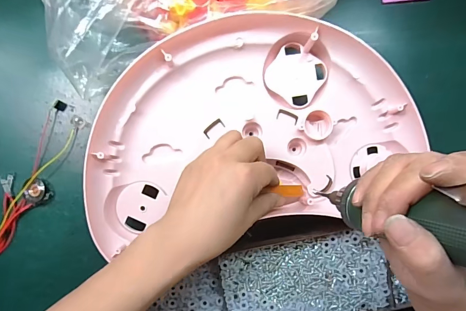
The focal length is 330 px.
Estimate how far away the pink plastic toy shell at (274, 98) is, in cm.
33.9
